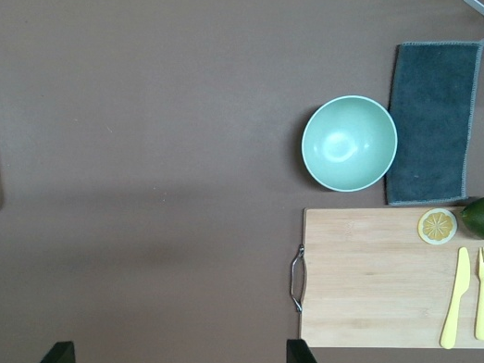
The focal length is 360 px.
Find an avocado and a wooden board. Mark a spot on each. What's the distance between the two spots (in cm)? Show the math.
Avocado: at (479, 216), depth ≈ 50.6 cm
Wooden board: at (379, 283), depth ≈ 57.8 cm
Difference across the image ≈ 15.4 cm
Depth difference = 57.8 − 50.6 = 7.2 cm
Straight-line distance = √(difference across the image² + depth difference²) = √(15.4² + 7.2²) = 17.0 cm
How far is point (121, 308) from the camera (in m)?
0.61
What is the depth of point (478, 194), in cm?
55.7
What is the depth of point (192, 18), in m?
0.53
